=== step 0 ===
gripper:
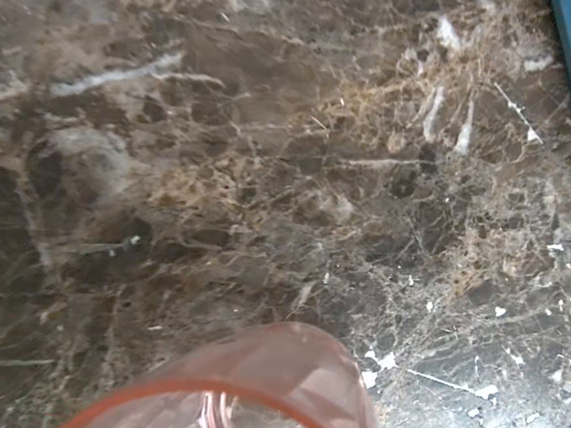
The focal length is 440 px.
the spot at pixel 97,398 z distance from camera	7.1 inches.
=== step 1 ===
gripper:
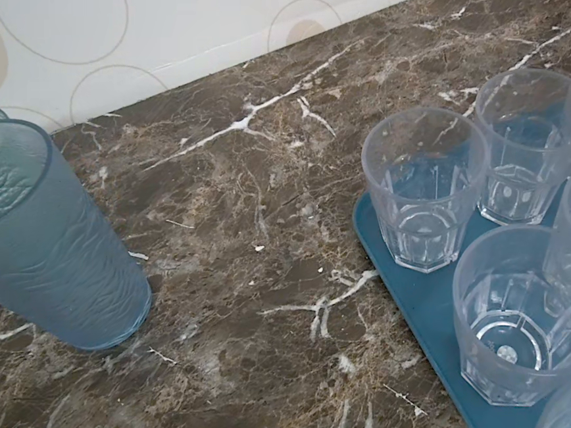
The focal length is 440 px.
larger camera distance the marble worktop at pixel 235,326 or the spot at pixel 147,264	The spot at pixel 147,264.
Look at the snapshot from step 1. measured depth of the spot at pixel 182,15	20.3 inches.
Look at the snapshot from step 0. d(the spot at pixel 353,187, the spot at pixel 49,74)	4.7 inches.
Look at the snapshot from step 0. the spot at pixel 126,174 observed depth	7.4 inches.
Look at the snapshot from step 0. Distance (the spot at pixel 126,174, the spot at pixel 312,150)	2.8 inches.
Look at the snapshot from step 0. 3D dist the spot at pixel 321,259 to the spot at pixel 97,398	3.8 inches.
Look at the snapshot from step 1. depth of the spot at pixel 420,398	11.0 inches.
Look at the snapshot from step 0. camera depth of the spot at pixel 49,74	7.5 inches.
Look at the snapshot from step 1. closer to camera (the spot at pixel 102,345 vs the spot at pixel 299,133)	The spot at pixel 102,345.
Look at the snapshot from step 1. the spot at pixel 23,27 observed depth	18.8 inches.
